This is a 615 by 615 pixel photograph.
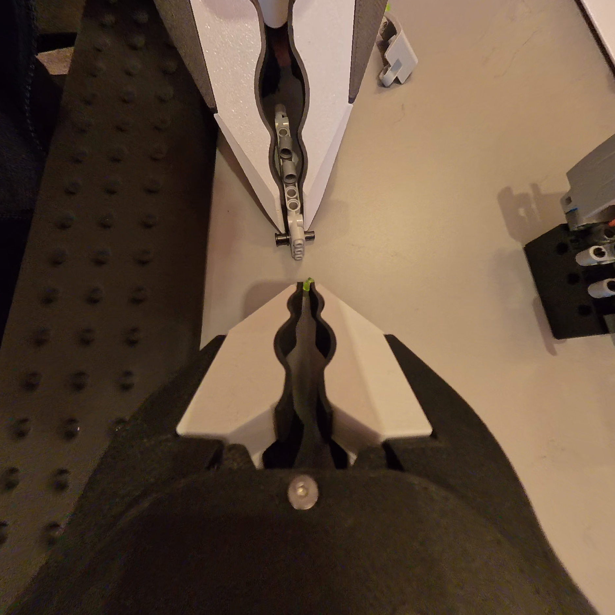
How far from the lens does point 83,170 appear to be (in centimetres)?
15.5

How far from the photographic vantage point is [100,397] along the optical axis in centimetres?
12.6

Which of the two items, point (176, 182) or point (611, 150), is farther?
point (176, 182)

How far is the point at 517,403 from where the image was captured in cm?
13.8

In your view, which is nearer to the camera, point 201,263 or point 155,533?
point 155,533

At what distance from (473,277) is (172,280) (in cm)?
17.0

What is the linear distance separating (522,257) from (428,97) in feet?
0.416

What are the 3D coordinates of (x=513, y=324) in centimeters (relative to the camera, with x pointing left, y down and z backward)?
(-11.5, 0.9, -14.7)

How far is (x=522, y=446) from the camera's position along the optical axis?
0.437 ft

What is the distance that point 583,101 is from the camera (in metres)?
0.179

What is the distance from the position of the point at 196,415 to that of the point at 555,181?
0.768 ft

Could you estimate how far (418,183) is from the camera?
0.557 ft

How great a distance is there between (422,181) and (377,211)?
3.6 centimetres

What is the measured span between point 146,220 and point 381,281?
13.8cm

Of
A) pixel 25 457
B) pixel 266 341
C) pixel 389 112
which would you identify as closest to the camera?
pixel 266 341

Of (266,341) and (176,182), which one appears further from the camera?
(176,182)

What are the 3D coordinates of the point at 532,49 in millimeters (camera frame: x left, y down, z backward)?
(-159, -183, -190)

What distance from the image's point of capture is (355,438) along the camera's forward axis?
0.225 ft

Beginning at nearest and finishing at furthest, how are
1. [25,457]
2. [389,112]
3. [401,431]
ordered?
[401,431] → [25,457] → [389,112]

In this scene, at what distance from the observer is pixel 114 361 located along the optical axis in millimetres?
130

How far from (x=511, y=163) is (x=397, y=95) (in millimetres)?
89

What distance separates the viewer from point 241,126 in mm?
123

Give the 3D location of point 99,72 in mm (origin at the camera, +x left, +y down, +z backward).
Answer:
(135, -151, -171)
